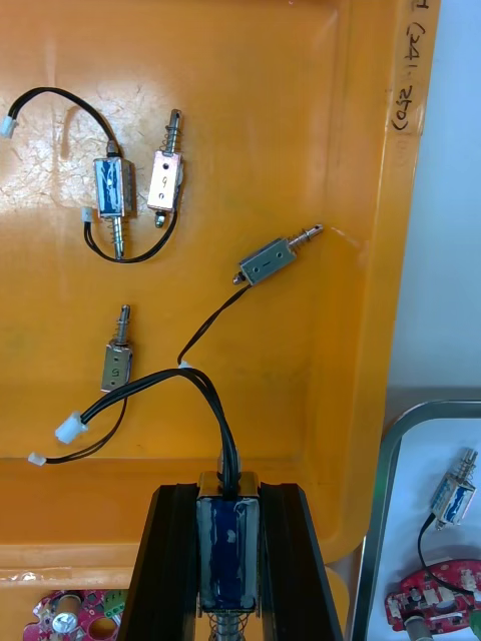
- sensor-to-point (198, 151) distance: 217 millimeters.
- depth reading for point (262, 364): 249 millimeters.
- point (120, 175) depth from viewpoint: 205 millimeters.
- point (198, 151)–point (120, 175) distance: 45 millimeters.
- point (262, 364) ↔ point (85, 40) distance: 204 millimeters.
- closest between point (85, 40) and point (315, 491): Point (85, 40).
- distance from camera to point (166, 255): 230 millimeters.
